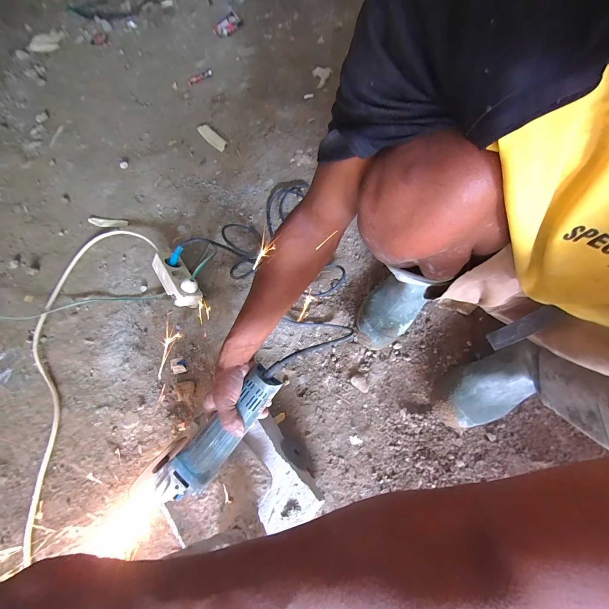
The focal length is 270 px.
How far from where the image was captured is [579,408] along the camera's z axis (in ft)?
1.038

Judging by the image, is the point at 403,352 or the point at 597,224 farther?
the point at 403,352

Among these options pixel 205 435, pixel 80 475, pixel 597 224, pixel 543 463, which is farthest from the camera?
pixel 80 475

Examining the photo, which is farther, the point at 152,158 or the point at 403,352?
the point at 152,158

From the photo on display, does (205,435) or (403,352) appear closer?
(205,435)

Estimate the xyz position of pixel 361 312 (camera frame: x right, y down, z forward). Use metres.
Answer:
(0.121, 0.016, 0.572)

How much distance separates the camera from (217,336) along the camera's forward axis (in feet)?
2.016

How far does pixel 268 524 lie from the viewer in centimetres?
43.5

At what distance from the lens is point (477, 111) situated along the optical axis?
13.2cm

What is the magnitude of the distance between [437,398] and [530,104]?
0.492 meters

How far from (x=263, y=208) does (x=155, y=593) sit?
70.9 centimetres

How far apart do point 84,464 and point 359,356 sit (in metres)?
0.603

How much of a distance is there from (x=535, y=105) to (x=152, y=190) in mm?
883

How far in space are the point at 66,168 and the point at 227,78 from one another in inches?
22.65

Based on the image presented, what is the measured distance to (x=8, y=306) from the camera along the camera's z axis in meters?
0.668

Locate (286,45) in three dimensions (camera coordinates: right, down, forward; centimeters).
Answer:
(-5.9, -84.1, 88.1)

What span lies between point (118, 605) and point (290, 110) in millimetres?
1024

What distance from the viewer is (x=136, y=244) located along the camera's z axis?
72.0 centimetres

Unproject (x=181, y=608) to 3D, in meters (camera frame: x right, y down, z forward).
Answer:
(-0.082, 0.201, 0.179)

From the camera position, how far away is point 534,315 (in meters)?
0.335

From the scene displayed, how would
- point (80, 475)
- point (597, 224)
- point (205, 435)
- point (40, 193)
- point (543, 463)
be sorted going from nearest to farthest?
1. point (597, 224)
2. point (205, 435)
3. point (543, 463)
4. point (80, 475)
5. point (40, 193)

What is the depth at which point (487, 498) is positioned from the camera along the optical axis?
0.188 meters

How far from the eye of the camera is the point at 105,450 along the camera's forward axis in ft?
1.819
